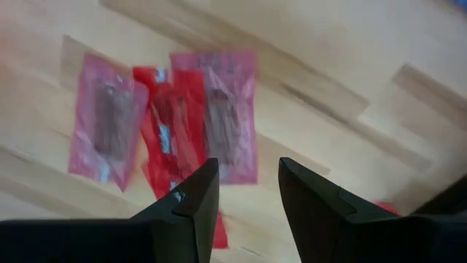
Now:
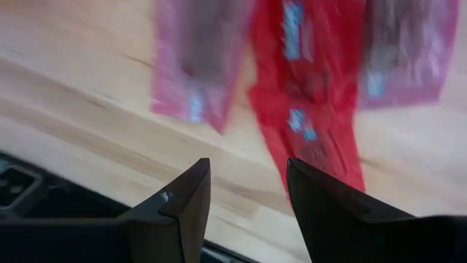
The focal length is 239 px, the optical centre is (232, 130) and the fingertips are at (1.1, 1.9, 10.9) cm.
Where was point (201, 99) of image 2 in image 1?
[108, 168]
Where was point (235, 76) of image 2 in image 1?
[133, 156]
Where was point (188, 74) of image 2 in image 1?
[98, 151]
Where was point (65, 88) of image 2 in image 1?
out of view
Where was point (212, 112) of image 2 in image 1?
[117, 177]
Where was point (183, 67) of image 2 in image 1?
[95, 146]
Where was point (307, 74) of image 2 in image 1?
[176, 162]
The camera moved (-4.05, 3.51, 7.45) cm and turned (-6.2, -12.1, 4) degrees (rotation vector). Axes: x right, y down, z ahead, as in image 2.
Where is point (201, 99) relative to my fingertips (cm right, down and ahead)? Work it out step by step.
Match in image 1: (108, 168)
Lens distortion: small
Corrected for the turn = (108, 168) rotated by (6.2, 12.1, -4) degrees = (169, 146)
Parallax in y = 146 − 99 = 47 px
Pixels from centre = 146 − 130 = 16 px
Depth = (focal length × move down − pixels from centre × move ahead) ÷ parallax = (239 × 3.51 − 16 × 7.45) ÷ 47 = (838.89 − 119.2) ÷ 47 = 719.69 ÷ 47 = 15.3 cm
Right of the camera = (x − centre x) × depth ÷ focal length = (201 − 232) × 15.3 ÷ 239 = -2.0 cm
Down from the camera = (y − centre y) × depth ÷ focal length = (99 − 130) × 15.3 ÷ 239 = -2.0 cm
From the fingertips = (right, down, depth) − fingertips = (-2.0, -2.0, 15.3) − (1.1, 1.9, 10.9) = (-3.1, -3.9, 4.4) cm
If I closed now, would that point be between the fingertips? no
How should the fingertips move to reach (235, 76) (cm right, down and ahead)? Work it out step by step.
Match in image 1: (133, 156)
Lens distortion: small
Corrected for the turn = (133, 156) rotated by (6.2, 12.1, -4) degrees = (190, 134)
Parallax in y = 134 − 76 = 58 px
Pixels from centre = 134 − 130 = 4 px
Depth = (focal length × move down − pixels from centre × move ahead) ÷ parallax = (239 × 3.51 − 4 × 7.45) ÷ 58 = (838.89 − 29.8) ÷ 58 = 809.09 ÷ 58 = 13.9 cm
Right of the camera = (x − centre x) × depth ÷ focal length = (235 − 232) × 13.9 ÷ 239 = 0.2 cm
Down from the camera = (y − centre y) × depth ÷ focal length = (76 − 130) × 13.9 ÷ 239 = -3.1 cm
From the fingertips = (right, down, depth) − fingertips = (0.2, -3.1, 13.9) − (1.1, 1.9, 10.9) = (-0.9, -5.0, 3.0) cm
If I closed now, would that point be between the fingertips? no
